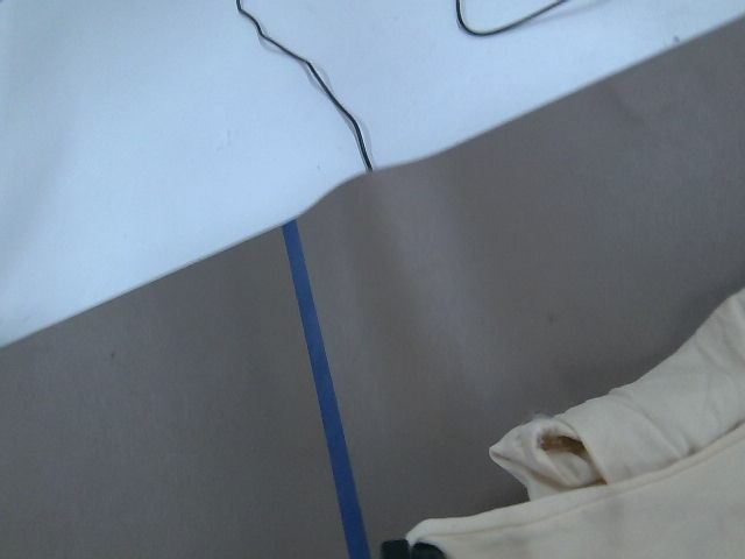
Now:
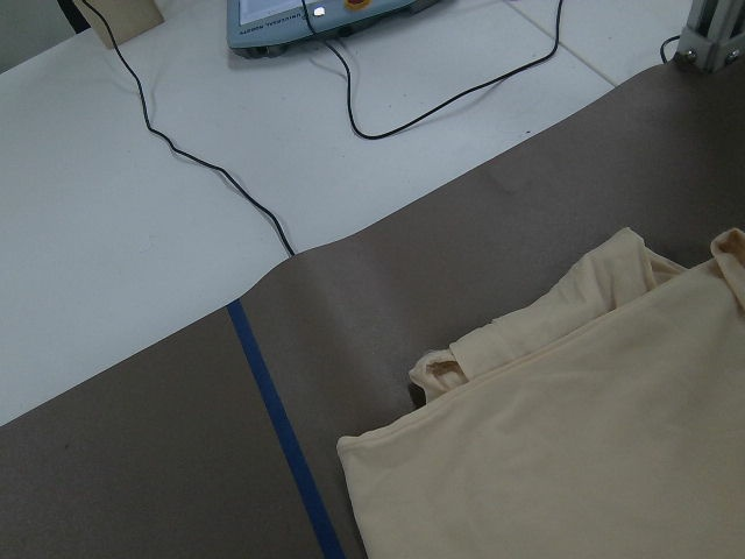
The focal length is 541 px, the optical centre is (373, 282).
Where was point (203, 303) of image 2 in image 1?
[271, 213]
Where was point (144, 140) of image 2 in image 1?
[233, 22]
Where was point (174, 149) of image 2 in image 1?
[261, 35]
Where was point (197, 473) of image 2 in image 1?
[231, 405]
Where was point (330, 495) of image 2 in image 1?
[363, 456]
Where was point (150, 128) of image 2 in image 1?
[241, 9]
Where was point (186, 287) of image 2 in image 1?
[257, 193]
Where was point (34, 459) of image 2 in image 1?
[84, 361]
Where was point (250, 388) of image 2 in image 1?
[295, 323]
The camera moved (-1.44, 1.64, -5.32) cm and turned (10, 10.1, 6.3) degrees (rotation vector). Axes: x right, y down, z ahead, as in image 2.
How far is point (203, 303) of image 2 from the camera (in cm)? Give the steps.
Match in image 1: (271, 213)
Lens distortion: small
Corrected for the turn = (271, 213) rotated by (-10, -10.1, -6.3) degrees = (166, 324)
Parallax in x = 166 - 203 = -37 px
Pixels from centre = 166 - 373 = -207 px
Depth = (focal length · move right - pixels from centre · move ahead) / parallax = (541 · (-1.44) - (-207) · (-5.32)) / (-37) = (-779.04 - 1101.24) / (-37) = -1880.28 / (-37) = 50.8 cm
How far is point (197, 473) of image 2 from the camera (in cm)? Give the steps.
Match in image 1: (231, 405)
Lens distortion: small
Corrected for the turn = (231, 405) rotated by (-10, -10.1, -6.3) degrees = (132, 545)
Parallax in y = 545 - 473 = 72 px
Pixels from centre = 545 - 282 = 263 px
Depth = (focal length · move down - pixels from centre · move ahead) / parallax = (541 · 1.64 - 263 · (-5.32)) / 72 = (887.24 - (-1399.16)) / 72 = 2286.4 / 72 = 31.8 cm
